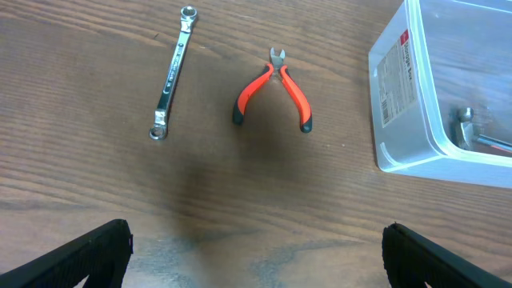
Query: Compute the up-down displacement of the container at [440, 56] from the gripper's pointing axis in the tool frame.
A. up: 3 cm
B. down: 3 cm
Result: A
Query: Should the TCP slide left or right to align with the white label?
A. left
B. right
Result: B
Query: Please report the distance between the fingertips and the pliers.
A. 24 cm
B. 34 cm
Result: A
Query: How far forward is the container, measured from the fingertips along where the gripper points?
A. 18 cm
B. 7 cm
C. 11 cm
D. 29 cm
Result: D
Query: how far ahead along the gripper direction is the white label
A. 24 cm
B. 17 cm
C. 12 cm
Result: B
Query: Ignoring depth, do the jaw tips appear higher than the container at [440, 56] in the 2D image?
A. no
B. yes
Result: A
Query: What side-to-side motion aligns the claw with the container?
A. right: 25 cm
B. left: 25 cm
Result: A
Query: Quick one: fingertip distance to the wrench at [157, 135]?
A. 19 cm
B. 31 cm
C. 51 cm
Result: A
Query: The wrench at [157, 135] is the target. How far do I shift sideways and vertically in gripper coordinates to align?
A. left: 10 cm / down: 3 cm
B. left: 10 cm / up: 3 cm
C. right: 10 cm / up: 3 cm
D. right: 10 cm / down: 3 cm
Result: A
